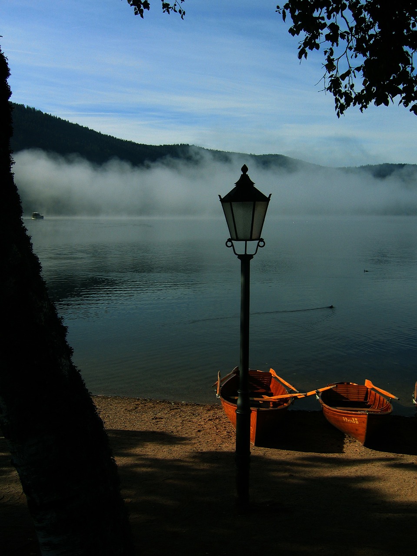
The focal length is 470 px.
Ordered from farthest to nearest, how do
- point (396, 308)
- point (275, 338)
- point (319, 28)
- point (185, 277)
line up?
point (185, 277) → point (396, 308) → point (275, 338) → point (319, 28)

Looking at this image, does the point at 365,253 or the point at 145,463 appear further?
the point at 365,253

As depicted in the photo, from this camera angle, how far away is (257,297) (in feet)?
107

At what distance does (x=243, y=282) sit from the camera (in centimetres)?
574

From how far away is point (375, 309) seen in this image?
29047 millimetres

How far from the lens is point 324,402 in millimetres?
11594

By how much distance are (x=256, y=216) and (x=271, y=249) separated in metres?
68.4

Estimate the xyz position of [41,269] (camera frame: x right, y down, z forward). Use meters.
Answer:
(-1.01, -0.05, 2.86)

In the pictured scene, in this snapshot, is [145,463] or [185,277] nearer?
[145,463]

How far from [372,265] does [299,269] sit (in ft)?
32.2

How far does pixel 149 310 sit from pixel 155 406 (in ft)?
52.3

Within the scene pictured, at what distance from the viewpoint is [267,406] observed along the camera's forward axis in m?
11.7

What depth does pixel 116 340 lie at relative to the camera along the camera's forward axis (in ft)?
69.8

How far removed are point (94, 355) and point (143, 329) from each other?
14.4 ft

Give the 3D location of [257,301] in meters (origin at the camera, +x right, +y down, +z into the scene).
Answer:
(3.27, 1.57, 31.27)

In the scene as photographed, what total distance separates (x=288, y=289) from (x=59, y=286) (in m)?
18.1

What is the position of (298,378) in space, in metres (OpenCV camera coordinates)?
(3.08, 3.46, 16.17)

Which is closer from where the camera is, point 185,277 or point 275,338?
point 275,338

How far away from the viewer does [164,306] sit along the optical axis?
29594mm

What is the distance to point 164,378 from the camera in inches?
631

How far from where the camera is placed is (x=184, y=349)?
64.7 feet

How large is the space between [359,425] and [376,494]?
3774 millimetres

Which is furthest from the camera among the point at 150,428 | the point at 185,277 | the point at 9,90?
the point at 185,277
